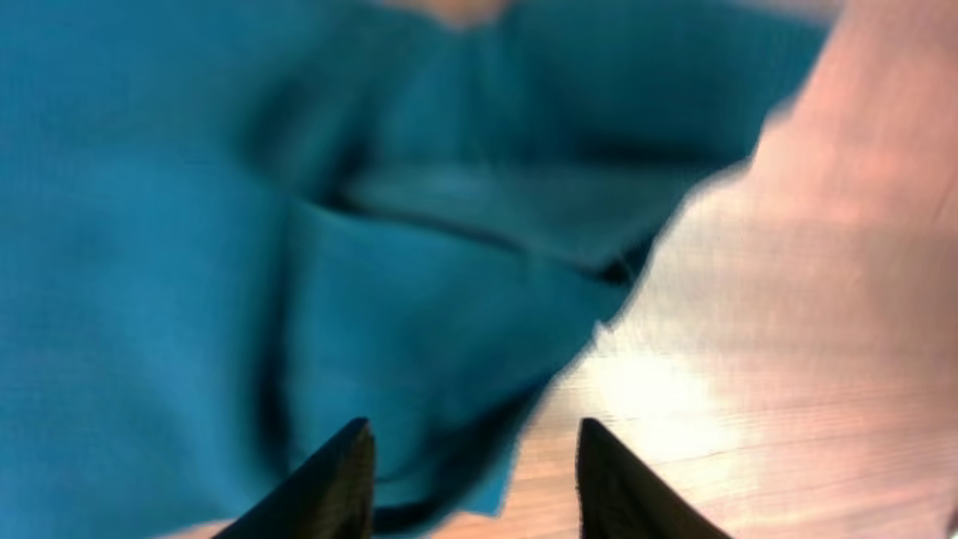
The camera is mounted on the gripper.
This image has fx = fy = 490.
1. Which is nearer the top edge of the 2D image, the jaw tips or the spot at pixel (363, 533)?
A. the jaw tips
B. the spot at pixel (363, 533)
A
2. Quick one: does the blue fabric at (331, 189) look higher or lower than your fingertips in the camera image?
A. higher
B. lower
A
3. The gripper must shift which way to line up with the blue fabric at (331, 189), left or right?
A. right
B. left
B
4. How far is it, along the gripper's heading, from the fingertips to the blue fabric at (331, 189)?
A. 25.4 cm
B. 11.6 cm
B
